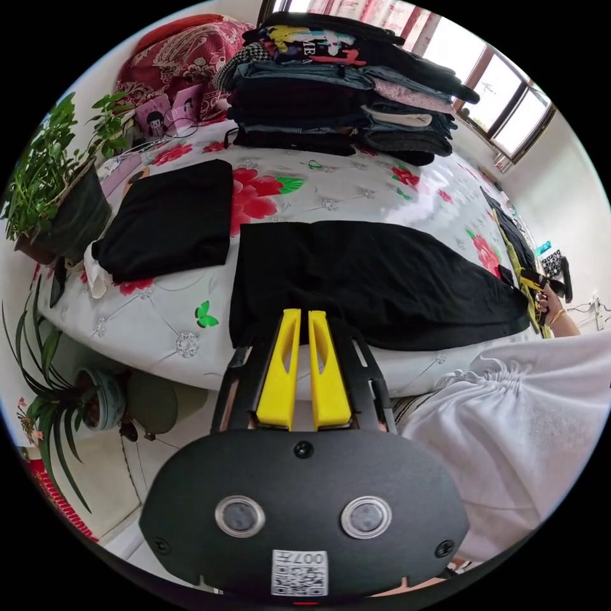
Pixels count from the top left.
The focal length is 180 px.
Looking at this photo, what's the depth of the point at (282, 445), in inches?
Roughly 1.8 inches.
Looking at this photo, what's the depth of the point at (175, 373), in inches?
Roughly 7.1 inches.
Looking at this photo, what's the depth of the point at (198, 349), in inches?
Roughly 7.2 inches.
